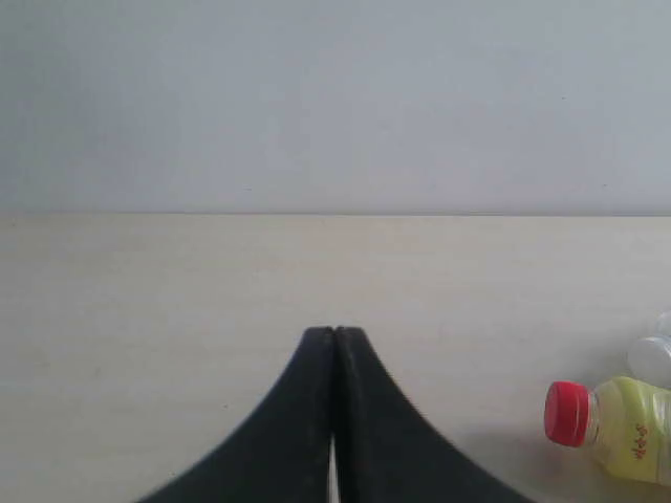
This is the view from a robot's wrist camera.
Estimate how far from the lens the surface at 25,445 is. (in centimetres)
35 centimetres
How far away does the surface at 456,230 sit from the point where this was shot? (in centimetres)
65 centimetres
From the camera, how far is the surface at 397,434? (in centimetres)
7 centimetres
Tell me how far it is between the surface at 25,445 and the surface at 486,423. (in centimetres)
32 centimetres
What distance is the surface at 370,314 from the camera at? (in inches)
19 inches
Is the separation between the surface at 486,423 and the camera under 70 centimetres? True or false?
true
